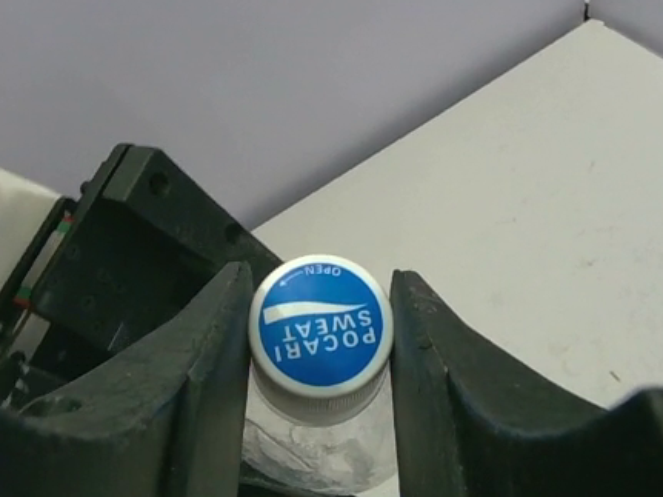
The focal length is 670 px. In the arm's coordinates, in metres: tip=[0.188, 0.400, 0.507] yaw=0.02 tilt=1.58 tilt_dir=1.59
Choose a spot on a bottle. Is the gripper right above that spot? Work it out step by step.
Bottle: at (299, 359)
Spot straight below the gripper: below the image
Gap right in the image ≈ -0.001 m
Gap up in the image ≈ -0.024 m, ignoring height (the point only appears above the landing spot because of the viewpoint)
Image right, in the arm's axes = (cos(yaw), sin(yaw)) = (cos(0.02), sin(0.02)) = (1.000, 0.020)
Image up, in the arm's axes = (-sin(yaw), cos(yaw)) = (-0.020, 1.000)
Move = gap right · image right + gap up · image up = -0.001 · (1.000, 0.020) + (-0.024) · (-0.020, 1.000) = (-0.001, -0.024) m
New position = tip + move = (0.188, 0.400) + (-0.001, -0.024) = (0.187, 0.376) m
Distance to move = √((-0.001)² + (-0.024)²) = 0.024 m
Lined up (within 0.02 m)? 0.024 ≥ 0.02, so no
